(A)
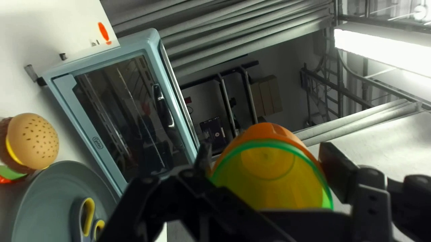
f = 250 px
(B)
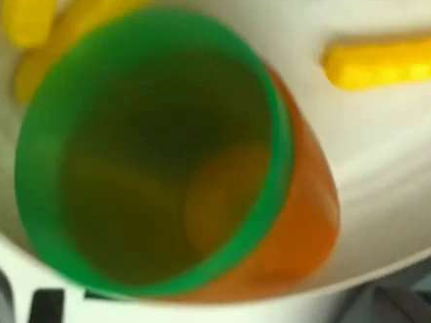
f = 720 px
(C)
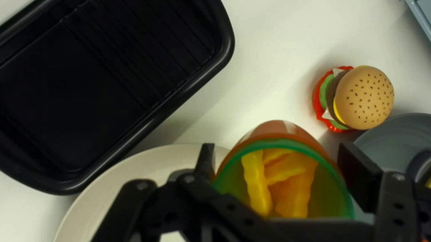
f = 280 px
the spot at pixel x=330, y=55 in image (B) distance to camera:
10 in
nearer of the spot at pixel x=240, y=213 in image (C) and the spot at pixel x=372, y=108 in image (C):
the spot at pixel x=240, y=213 in image (C)
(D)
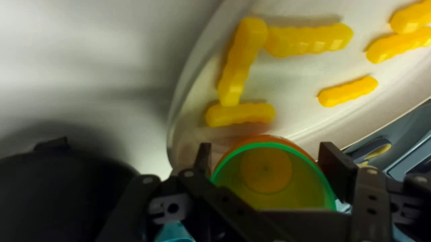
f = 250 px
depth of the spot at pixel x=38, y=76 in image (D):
4 in
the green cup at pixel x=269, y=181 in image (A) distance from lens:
6 in
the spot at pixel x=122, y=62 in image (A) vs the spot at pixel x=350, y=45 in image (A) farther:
the spot at pixel x=350, y=45 in image (A)
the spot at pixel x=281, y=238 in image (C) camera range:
3 in
